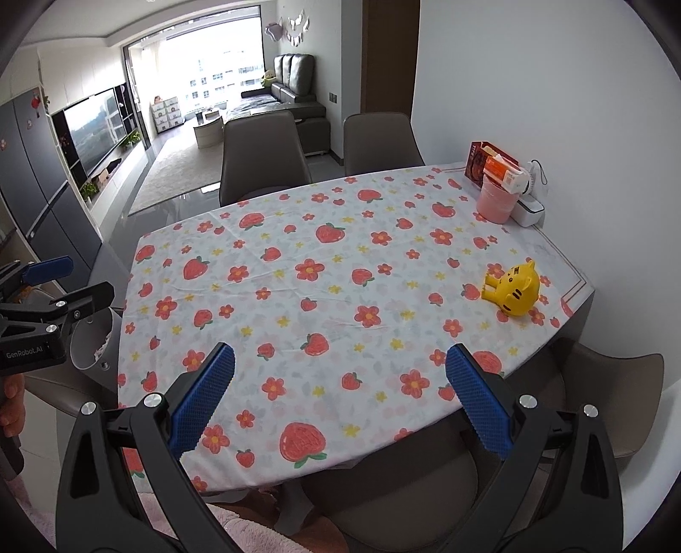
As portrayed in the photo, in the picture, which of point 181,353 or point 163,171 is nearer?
point 181,353

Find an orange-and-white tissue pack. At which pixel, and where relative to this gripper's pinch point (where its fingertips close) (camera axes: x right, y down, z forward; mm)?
(505, 172), offset (488, -337, 495)

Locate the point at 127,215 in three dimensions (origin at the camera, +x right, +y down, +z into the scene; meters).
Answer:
(-2.379, -0.655, 2.153)

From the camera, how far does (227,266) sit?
24.53 inches

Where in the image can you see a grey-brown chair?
(404, 502)

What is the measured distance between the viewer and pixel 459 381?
10.2 centimetres

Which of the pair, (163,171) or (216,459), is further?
(163,171)

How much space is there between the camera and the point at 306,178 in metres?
1.283

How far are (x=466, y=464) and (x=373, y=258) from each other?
65.7 cm

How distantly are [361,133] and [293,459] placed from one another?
49.13 inches

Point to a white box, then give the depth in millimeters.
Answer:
(527,210), 697 millimeters

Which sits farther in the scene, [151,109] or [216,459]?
[151,109]

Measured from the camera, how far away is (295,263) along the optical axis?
0.629 m

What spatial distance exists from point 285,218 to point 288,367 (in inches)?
17.51

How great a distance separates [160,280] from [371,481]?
2.551 ft

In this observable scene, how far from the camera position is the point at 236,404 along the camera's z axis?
409 mm

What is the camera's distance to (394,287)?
1.907 feet

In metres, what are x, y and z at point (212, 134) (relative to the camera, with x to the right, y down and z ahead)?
(-1.802, -1.965, 2.993)

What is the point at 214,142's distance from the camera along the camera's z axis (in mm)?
3088

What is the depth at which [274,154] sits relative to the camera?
1.239 meters
